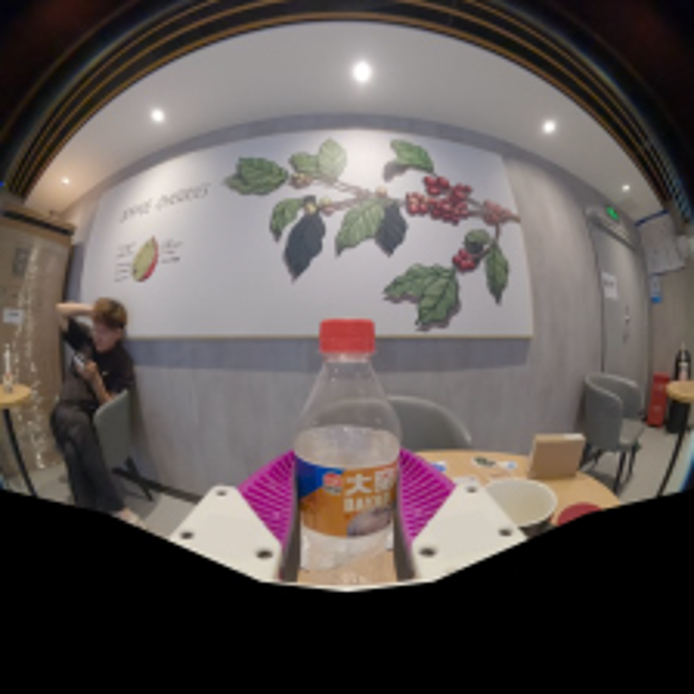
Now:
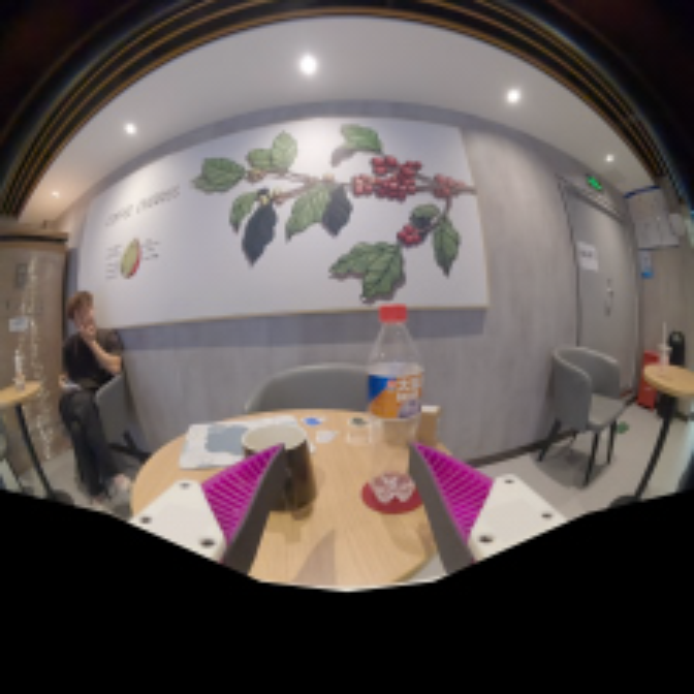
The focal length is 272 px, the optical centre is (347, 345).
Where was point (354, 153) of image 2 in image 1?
[407, 169]
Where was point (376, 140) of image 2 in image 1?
[427, 159]
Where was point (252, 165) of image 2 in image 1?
[296, 170]
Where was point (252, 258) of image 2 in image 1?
[296, 271]
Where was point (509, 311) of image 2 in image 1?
[549, 340]
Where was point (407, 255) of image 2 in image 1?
[462, 281]
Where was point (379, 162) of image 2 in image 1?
[432, 182]
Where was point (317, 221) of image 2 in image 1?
[370, 237]
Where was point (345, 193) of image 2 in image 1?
[399, 210]
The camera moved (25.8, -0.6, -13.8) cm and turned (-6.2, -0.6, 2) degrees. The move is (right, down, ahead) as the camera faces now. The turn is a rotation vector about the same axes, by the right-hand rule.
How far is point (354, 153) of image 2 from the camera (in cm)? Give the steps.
Match in image 1: (407, 169)
Lens distortion: too large to triangulate
Depth ≈ 124.6 cm
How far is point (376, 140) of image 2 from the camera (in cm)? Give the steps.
Match in image 1: (427, 159)
Lens distortion: too large to triangulate
Depth ≈ 123.5 cm
